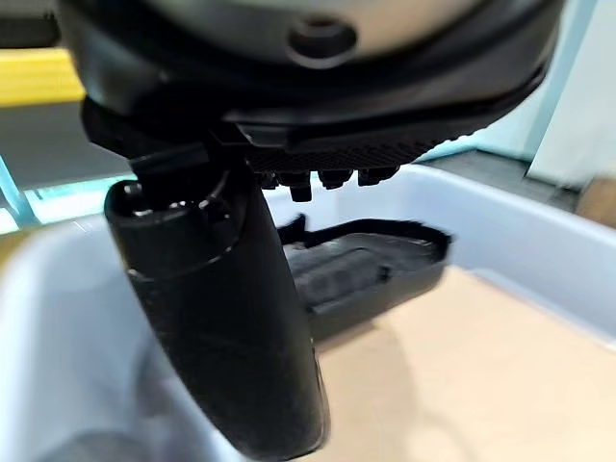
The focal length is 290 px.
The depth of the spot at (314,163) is 2.5 inches.
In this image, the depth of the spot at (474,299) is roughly 8.9 inches.
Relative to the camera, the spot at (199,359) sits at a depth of 2.5 inches.
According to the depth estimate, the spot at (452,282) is 9.6 inches from the camera.
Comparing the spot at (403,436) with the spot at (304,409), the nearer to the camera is the spot at (304,409).
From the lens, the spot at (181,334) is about 2.4 inches away.
